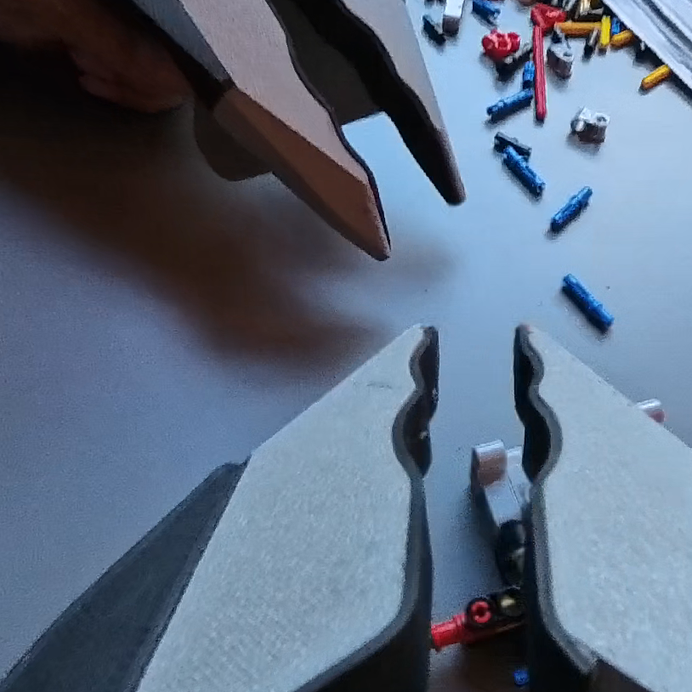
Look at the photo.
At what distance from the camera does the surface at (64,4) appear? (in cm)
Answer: 24.1 cm
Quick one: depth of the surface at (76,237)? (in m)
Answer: 0.264 m
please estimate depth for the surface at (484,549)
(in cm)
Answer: 18.8 cm
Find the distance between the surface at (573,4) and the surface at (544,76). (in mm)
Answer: 65 mm
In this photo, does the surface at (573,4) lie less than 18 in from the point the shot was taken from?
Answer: yes
